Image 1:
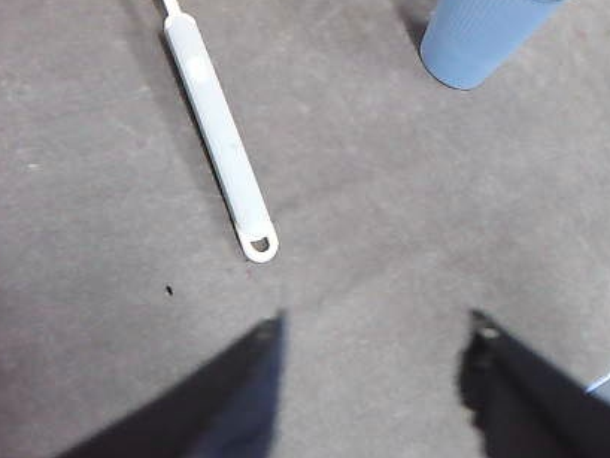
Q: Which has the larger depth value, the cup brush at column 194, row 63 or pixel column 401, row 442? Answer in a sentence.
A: That would be the cup brush at column 194, row 63.
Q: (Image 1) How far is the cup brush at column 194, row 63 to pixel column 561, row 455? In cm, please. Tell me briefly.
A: Looks like 36.4 centimetres.
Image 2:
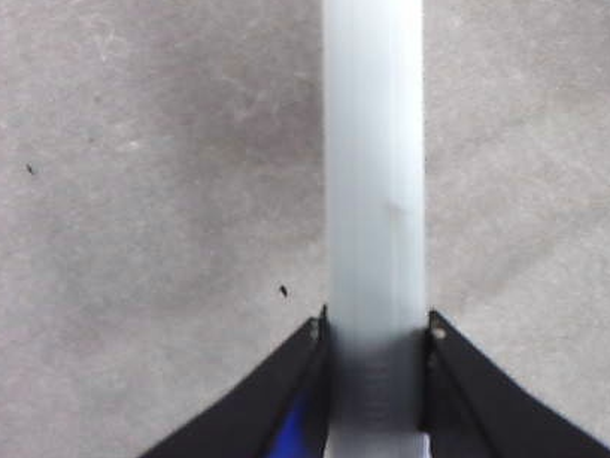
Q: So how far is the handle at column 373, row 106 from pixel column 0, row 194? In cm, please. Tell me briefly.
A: About 24.9 centimetres apart.
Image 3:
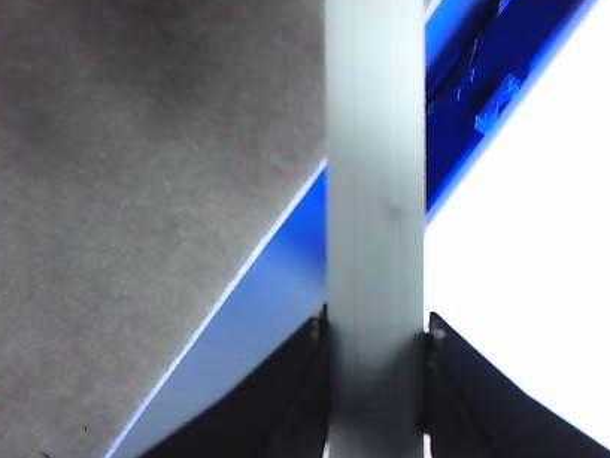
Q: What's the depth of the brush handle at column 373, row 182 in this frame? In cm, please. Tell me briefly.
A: Depth: 10.9 centimetres.
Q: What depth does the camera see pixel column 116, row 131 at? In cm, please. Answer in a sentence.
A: Its depth is about 27.3 centimetres.
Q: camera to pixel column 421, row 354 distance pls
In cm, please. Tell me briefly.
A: 11.5 centimetres from the camera.
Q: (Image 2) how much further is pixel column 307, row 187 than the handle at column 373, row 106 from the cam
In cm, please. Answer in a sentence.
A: Pixel column 307, row 187 sits 20.2 centimetres further back.
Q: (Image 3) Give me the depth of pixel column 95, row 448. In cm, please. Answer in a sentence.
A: The camera is 29.6 centimetres from pixel column 95, row 448.
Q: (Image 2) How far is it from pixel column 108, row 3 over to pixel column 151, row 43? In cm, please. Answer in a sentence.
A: I get 3.0 centimetres.
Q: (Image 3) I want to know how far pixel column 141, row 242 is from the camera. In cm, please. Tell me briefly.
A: 28.0 centimetres from the camera.
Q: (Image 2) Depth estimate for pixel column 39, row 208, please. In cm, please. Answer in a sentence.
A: Pixel column 39, row 208 sits about 31.4 centimetres away.
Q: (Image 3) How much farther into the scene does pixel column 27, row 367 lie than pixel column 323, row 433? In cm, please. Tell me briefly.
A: About 17.0 centimetres.
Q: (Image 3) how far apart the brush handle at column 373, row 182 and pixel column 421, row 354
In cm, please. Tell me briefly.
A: Roughly 3.1 centimetres in a straight line.
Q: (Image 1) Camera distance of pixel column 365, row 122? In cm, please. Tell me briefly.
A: Roughly 45.7 centimetres from the viewpoint.
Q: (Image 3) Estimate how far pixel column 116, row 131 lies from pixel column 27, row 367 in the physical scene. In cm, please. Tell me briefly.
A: Around 10.3 centimetres.
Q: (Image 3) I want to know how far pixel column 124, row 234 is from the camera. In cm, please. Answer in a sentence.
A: It's roughly 28.0 centimetres from the lens.
